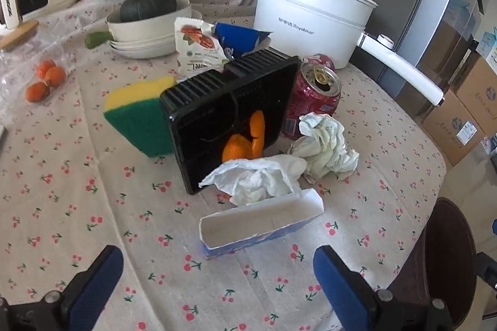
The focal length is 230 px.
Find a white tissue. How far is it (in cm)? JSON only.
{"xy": [256, 179], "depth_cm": 14.0}
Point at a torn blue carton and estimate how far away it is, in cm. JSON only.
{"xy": [261, 225], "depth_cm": 14.8}
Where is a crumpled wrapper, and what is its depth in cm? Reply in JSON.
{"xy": [325, 149], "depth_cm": 19.6}
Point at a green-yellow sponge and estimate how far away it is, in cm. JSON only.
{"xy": [138, 118], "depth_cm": 16.7}
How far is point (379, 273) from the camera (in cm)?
17.3
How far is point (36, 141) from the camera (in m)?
0.23
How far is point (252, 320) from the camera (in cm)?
16.5
